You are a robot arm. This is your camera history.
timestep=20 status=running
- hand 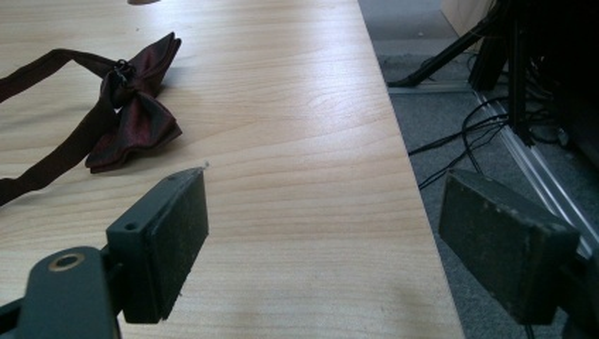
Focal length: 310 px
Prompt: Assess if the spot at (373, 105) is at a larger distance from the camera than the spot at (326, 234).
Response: yes

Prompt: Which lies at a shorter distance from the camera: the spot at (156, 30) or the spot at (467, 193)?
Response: the spot at (467, 193)

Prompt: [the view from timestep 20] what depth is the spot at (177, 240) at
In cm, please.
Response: approximately 7.6 centimetres

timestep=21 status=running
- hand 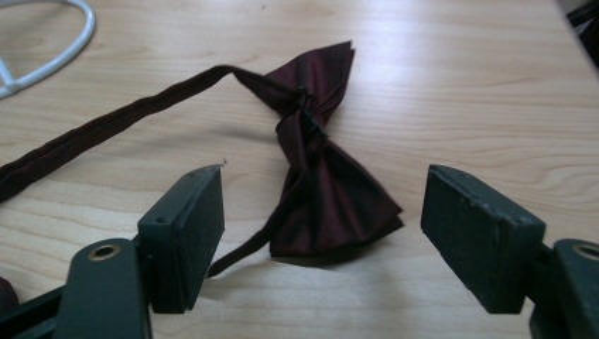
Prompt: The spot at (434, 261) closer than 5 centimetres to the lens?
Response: no

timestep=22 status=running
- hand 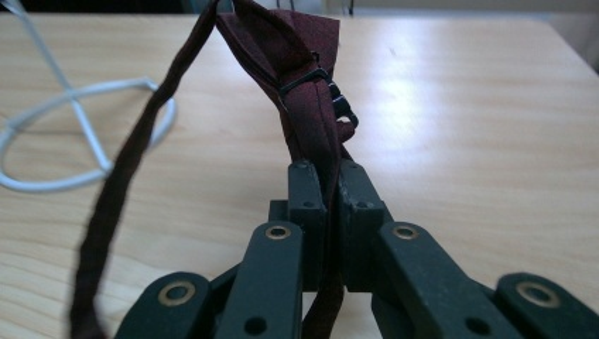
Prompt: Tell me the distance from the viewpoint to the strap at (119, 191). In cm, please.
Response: approximately 19.5 centimetres

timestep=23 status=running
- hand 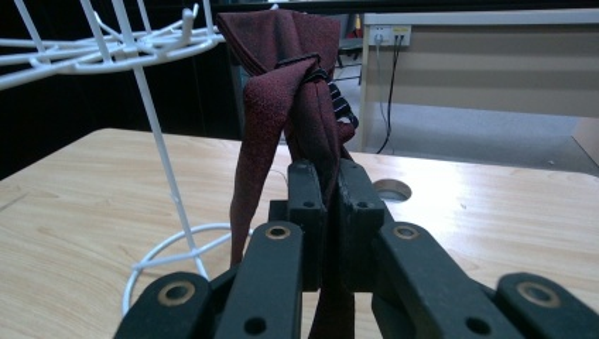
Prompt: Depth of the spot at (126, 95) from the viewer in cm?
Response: approximately 130.0 centimetres

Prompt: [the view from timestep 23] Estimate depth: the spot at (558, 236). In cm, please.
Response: approximately 30.0 centimetres

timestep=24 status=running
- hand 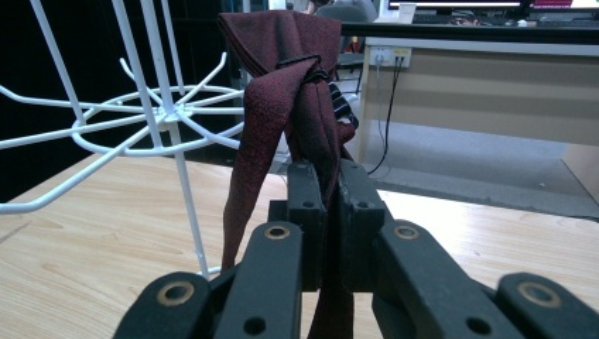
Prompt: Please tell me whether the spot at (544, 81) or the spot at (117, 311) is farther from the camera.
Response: the spot at (544, 81)

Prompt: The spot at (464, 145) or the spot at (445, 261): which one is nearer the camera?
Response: the spot at (445, 261)

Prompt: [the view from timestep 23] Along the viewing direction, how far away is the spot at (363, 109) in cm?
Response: approximately 157.5 centimetres

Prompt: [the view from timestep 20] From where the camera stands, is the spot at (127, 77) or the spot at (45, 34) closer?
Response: the spot at (127, 77)

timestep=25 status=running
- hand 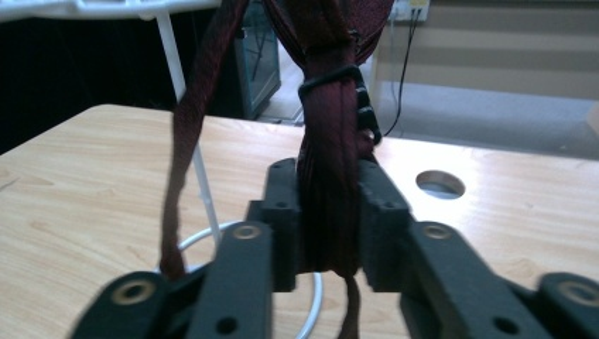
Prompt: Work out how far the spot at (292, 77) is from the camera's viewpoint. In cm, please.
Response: approximately 248.9 centimetres

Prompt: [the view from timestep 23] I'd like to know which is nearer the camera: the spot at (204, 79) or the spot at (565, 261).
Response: the spot at (565, 261)

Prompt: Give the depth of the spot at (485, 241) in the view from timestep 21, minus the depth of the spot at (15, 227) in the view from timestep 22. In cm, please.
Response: -11.5 centimetres

